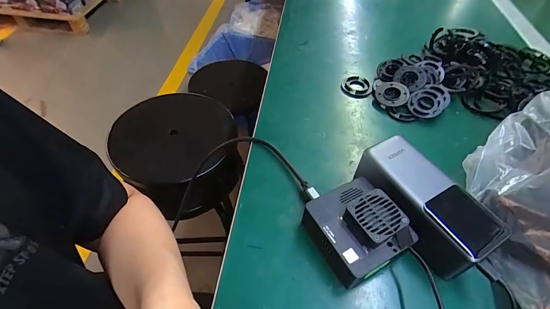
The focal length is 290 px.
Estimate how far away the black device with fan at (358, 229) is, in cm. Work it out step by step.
Endpoints: (328, 191), (381, 268)
Actual span ≈ 8.5 cm
Span in pixels = √((381 - 328)² + (268 - 191)²) = 93 px
Distance = focal length · actual span / span in pixels = 290 · 8.5 / 93 = 26.5 cm
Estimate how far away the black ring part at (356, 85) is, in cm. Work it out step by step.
Endpoints: (340, 86), (372, 86)
Actual span ≈ 4.7 cm
Span in pixels = 372 - 340 = 32 px
Distance = focal length · actual span / span in pixels = 290 · 4.7 / 32 = 42.6 cm
